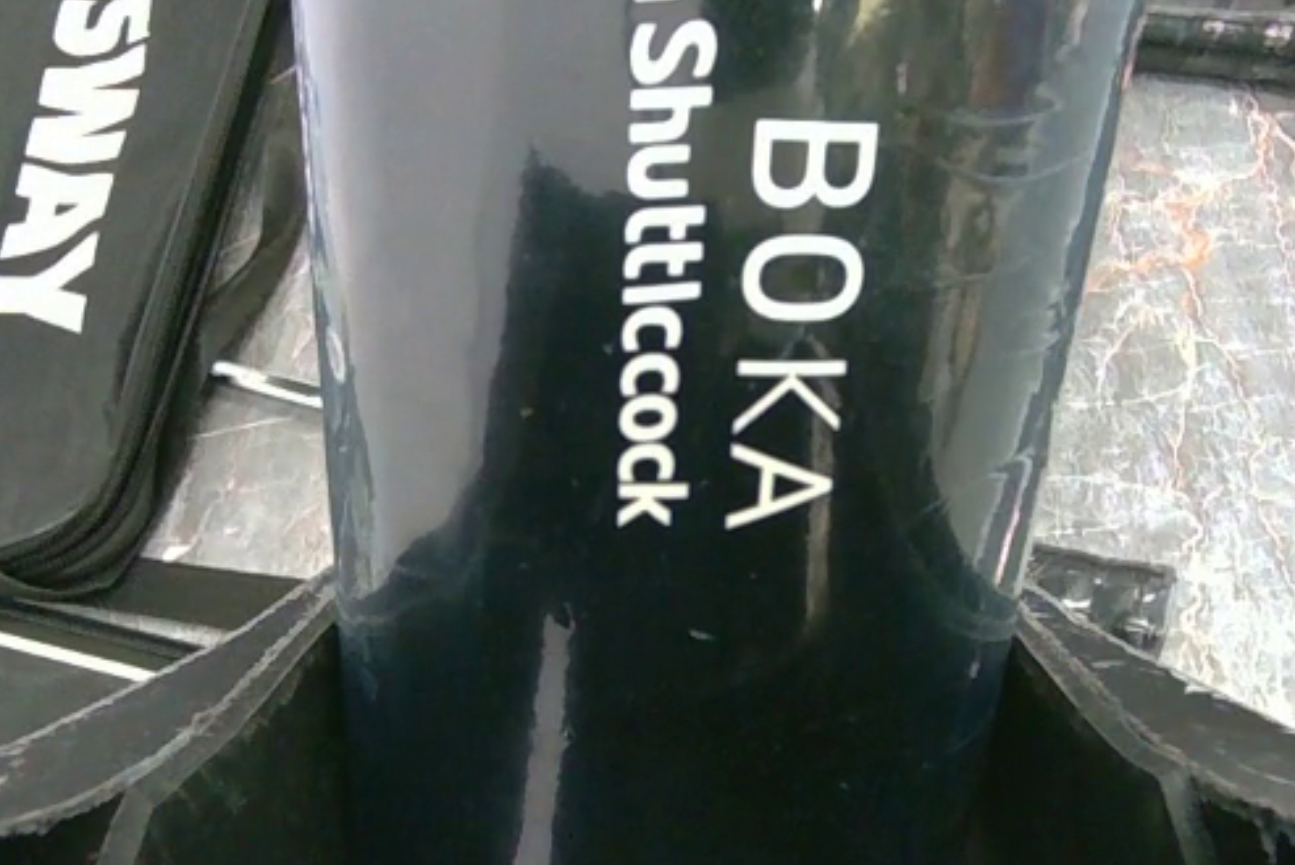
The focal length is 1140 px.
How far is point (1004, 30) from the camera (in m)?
0.071
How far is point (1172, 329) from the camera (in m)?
0.325
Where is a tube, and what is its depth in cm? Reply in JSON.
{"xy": [718, 24], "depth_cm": 6.8}
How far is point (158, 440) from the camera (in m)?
0.356
